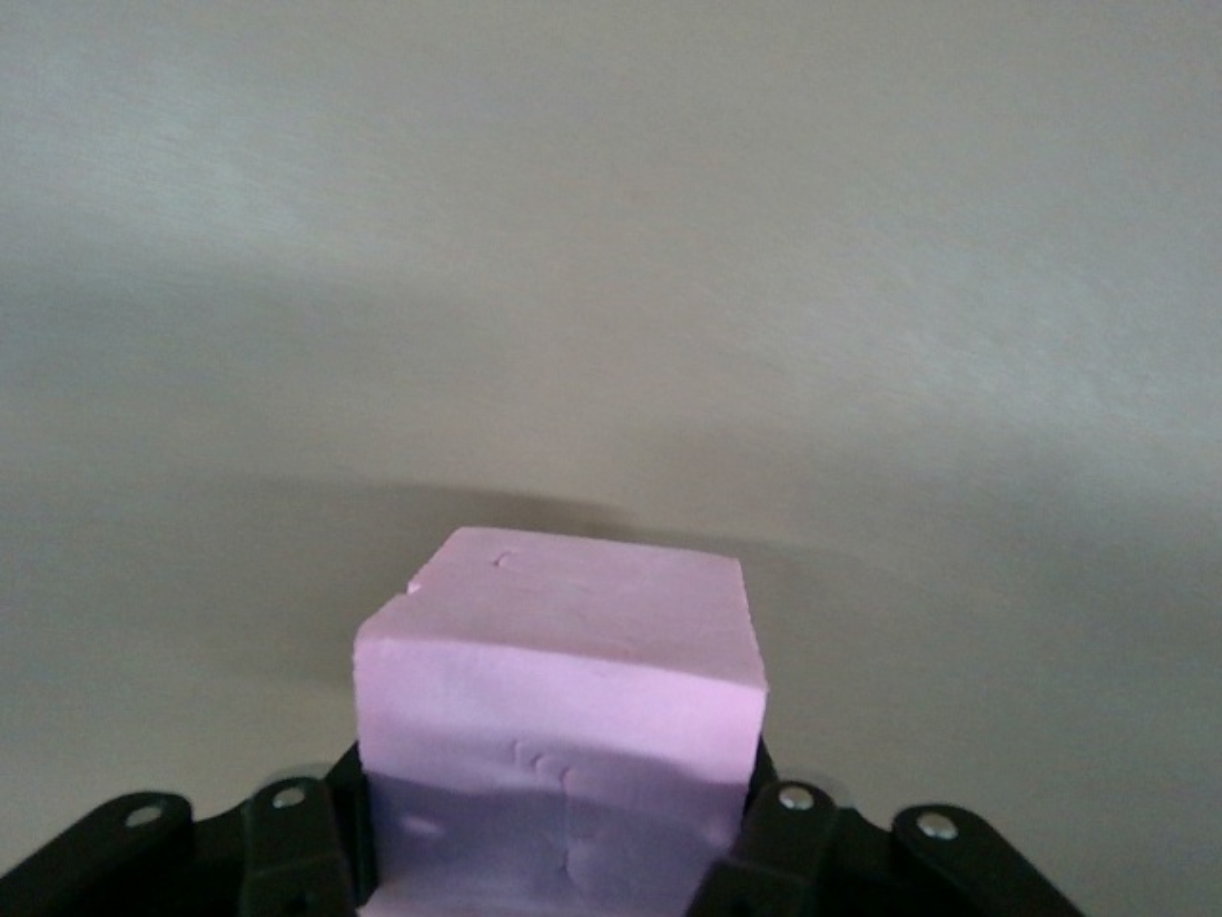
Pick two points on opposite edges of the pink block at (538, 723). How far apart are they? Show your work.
True span ≈ 6.3 cm
Opposite edges: (359, 723), (760, 723)
Apparent span = 760 - 359 = 401 px
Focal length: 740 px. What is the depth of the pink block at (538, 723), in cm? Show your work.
Distance from the camera = focal length · true span / apparent span = 740 · 6.3 / 401 = 11.6 cm
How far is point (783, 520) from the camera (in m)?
0.22
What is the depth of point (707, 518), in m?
0.22
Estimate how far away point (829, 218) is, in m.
0.20
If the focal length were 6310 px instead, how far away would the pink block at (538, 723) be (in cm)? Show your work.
Distance from the camera = focal length · true span / apparent span = 6310 · 6.3 / 401 = 99.1 cm
